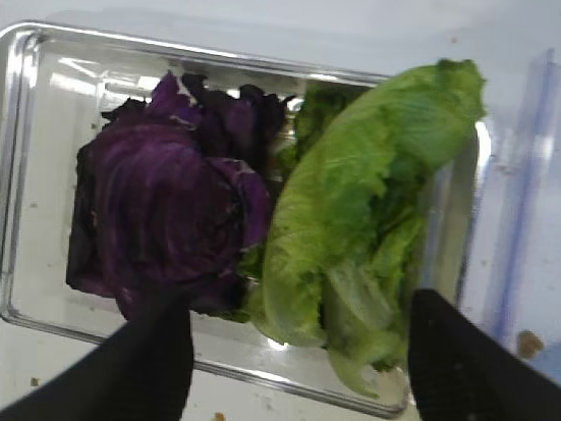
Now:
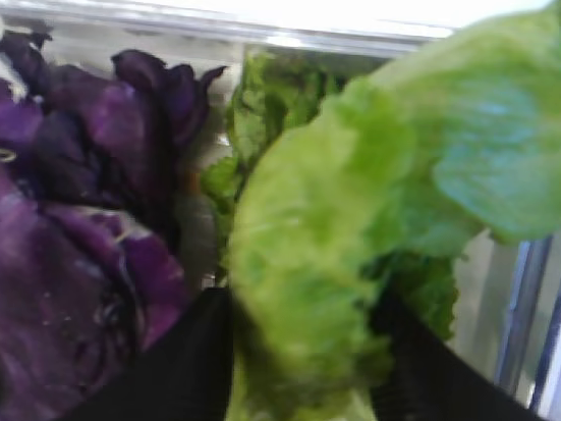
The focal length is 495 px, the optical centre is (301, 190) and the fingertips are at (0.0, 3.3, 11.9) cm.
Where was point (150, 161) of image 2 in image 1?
[253, 142]
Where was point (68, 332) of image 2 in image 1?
[209, 222]
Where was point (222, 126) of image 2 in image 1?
[290, 128]
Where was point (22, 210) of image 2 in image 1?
[194, 156]
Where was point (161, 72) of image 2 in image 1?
[262, 97]
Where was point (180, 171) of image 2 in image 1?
[266, 152]
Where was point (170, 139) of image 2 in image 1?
[263, 132]
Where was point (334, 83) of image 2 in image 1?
[349, 101]
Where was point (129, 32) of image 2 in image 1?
[247, 75]
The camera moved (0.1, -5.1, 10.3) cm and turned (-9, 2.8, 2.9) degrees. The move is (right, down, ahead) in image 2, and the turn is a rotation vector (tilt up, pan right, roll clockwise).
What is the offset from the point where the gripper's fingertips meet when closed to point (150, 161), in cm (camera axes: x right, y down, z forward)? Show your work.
In image 1: (253, 142)
Lens distortion: small
Without the rotation = (253, 142) rotated by (9, -2.8, -2.9) degrees = (222, 64)
Disparity in y = 64 - 161 = -97 px
Pixels from centre = 64 - 190 = -126 px
Depth = (focal length * move down - pixels from centre * move ahead) / disparity = (495 * (-5.1) - (-126) * 10.3) / (-97) = (-2524.5 - (-1297.8)) / (-97) = -1226.7 / (-97) = 12.6 cm
Right of the camera = (x - centre x) * depth / focal length = (150 - 301) * 12.6 / 495 = -3.8 cm
Down from the camera = (y - centre y) * depth / focal length = (161 - 190) * 12.6 / 495 = -0.7 cm
From the fingertips = (right, down, depth) - fingertips = (-3.8, -0.7, 12.6) - (0.0, 3.3, 11.9) = (-3.8, -4.0, 0.7) cm
Would the fingertips close on that exact spot? no
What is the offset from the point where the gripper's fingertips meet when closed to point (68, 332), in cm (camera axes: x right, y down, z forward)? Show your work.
In image 1: (209, 222)
Lens distortion: small
Without the rotation = (209, 222) rotated by (9, -2.8, -2.9) degrees = (183, 149)
Disparity in y = 149 - 332 = -183 px
Pixels from centre = 149 - 190 = -41 px
Depth = (focal length * move down - pixels from centre * move ahead) / disparity = (495 * (-5.1) - (-41) * 10.3) / (-183) = (-2524.5 - (-422.3)) / (-183) = -2102.2 / (-183) = 11.5 cm
Right of the camera = (x - centre x) * depth / focal length = (68 - 301) * 11.5 / 495 = -5.4 cm
Down from the camera = (y - centre y) * depth / focal length = (332 - 190) * 11.5 / 495 = 3.3 cm
From the fingertips = (right, down, depth) - fingertips = (-5.4, 3.3, 11.5) - (0.0, 3.3, 11.9) = (-5.4, 0.0, -0.4) cm
Would the fingertips close on that exact spot? no
